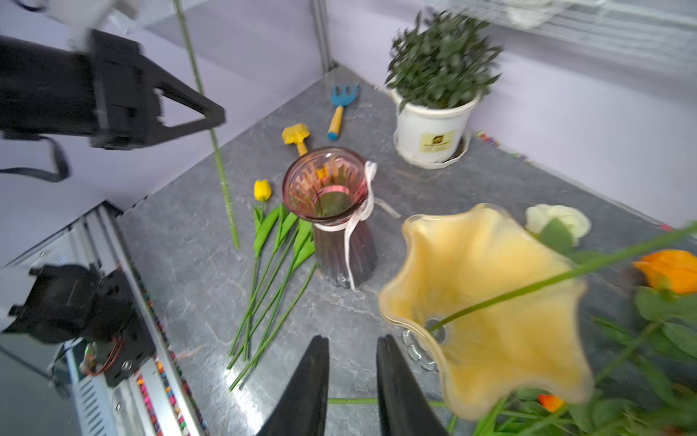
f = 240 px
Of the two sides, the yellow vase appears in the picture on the right.
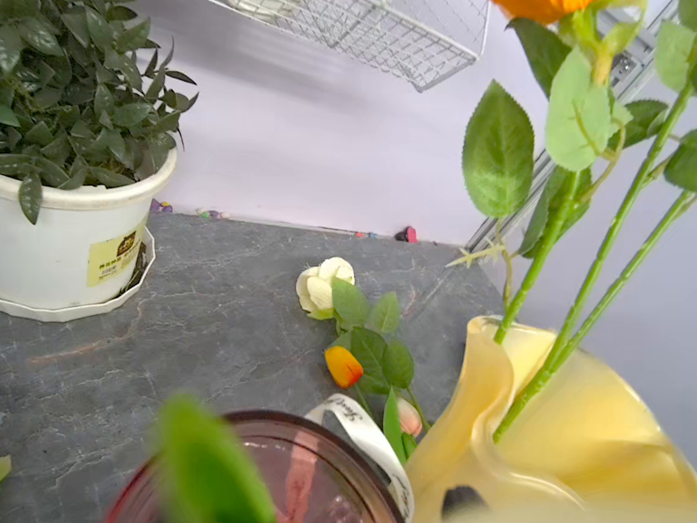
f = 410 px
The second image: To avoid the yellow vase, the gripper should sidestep left.
